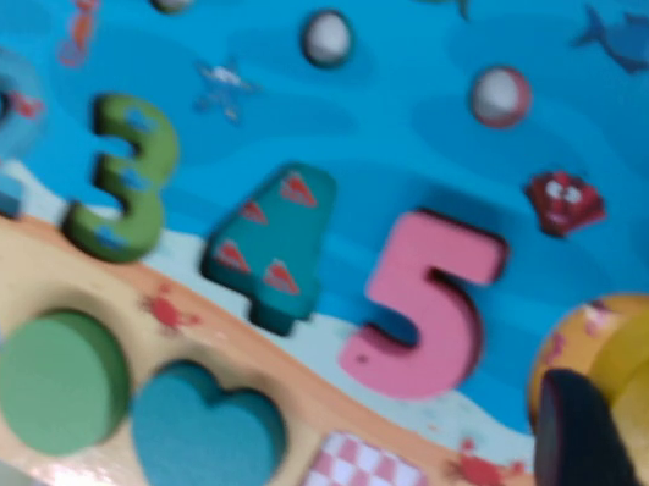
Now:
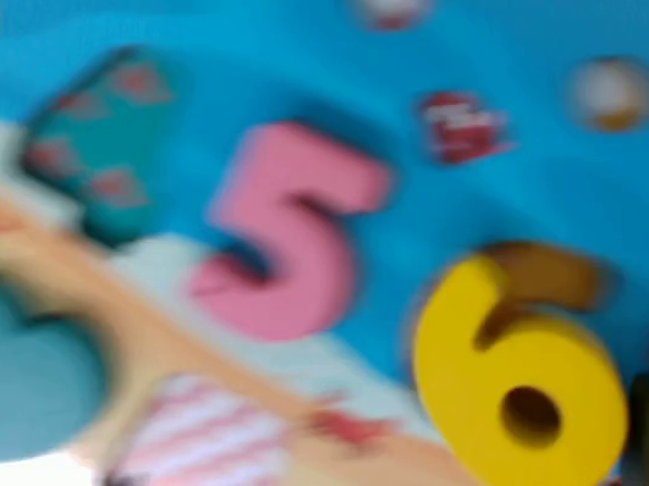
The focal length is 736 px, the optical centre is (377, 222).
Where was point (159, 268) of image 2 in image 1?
[315, 343]
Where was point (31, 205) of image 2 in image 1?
[209, 301]
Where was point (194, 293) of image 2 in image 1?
[345, 365]
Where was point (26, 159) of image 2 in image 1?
[205, 265]
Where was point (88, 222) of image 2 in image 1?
[255, 310]
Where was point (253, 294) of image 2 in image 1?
[395, 361]
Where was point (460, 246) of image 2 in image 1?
[569, 304]
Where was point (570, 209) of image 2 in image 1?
out of view
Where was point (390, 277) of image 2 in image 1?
[511, 336]
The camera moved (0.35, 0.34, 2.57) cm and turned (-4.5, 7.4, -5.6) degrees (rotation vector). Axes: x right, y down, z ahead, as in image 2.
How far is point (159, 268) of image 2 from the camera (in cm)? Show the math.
Same point in image 1: (315, 343)
Lens distortion: small
With the camera's turn undone = (315, 343) rotated by (4.5, -7.4, 5.6) degrees = (210, 275)
Disparity in x = 210 − 159 = 51 px
Pixels from centre = 210 − 377 = -167 px
Depth = (focal length × move right − pixels from centre × move ahead) ÷ disparity = (736 × 0.35 − (-167) × 2.57) ÷ 51 = (257.6 − (-429.19)) ÷ 51 = 686.79 ÷ 51 = 13.5 cm
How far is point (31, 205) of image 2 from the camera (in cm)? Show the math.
Same point in image 1: (209, 301)
Lens distortion: small
With the camera's turn undone = (209, 301) rotated by (4.5, -7.4, 5.6) degrees = (102, 223)
Disparity in x = 102 − 31 = 71 px
Pixels from centre = 102 − 377 = -275 px
Depth = (focal length × move right − pixels from centre × move ahead) ÷ disparity = (736 × 0.35 − (-275) × 2.57) ÷ 71 = (257.6 − (-706.75)) ÷ 71 = 964.35 ÷ 71 = 13.6 cm
